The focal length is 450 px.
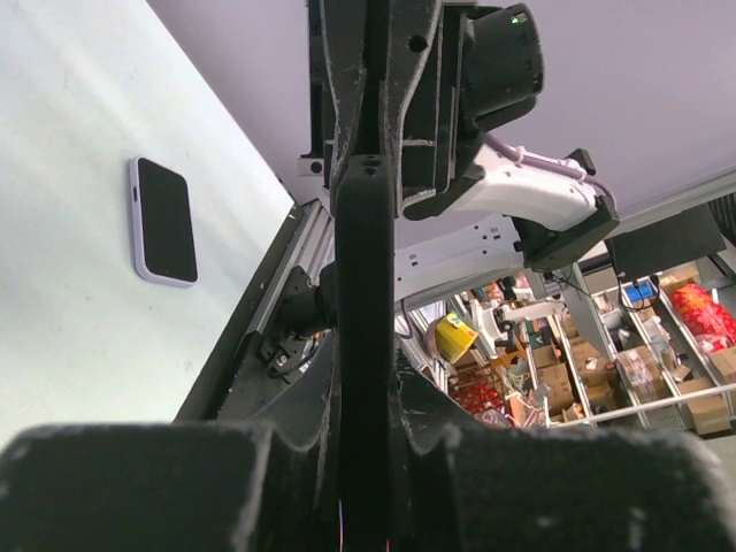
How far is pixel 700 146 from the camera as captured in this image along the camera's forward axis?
0.773 m

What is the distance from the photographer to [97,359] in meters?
0.390

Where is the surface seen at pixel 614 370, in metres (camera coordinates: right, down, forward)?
(2.388, 0.899, 4.388)

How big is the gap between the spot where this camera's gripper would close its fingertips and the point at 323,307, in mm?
470

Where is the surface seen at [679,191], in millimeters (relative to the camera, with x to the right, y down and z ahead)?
(570, -163, 826)

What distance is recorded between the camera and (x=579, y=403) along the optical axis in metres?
4.289

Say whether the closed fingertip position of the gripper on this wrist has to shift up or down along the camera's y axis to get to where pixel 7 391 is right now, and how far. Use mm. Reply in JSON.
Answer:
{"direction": "down", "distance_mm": 64}

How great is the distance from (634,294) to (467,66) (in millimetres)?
5146

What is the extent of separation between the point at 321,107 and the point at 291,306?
442 millimetres

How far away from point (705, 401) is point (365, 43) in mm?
5019

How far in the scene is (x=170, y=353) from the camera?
0.463m

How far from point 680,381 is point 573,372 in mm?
915

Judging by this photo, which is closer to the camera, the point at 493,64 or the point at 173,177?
the point at 493,64

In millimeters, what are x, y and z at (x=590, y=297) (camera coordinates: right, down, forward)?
(536, 44, 1097)

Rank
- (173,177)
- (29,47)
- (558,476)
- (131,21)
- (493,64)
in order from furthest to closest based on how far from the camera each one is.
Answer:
1. (131,21)
2. (173,177)
3. (29,47)
4. (493,64)
5. (558,476)

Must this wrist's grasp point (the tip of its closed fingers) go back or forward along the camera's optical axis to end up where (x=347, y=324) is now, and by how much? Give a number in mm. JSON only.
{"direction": "back", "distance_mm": 55}

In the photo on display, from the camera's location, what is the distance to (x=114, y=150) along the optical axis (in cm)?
49.4

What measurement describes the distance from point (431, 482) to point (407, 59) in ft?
0.555

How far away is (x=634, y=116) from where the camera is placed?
75.4cm

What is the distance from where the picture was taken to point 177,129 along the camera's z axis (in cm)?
60.5

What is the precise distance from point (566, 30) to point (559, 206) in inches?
15.97

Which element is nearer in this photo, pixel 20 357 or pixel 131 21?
pixel 20 357

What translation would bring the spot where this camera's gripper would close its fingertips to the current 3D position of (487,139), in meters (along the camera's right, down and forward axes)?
(0.099, -0.136, 0.230)

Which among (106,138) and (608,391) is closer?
(106,138)

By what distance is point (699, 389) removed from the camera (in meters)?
4.039

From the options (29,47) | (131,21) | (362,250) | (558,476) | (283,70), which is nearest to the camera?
(558,476)

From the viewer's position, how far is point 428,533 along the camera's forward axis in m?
0.030
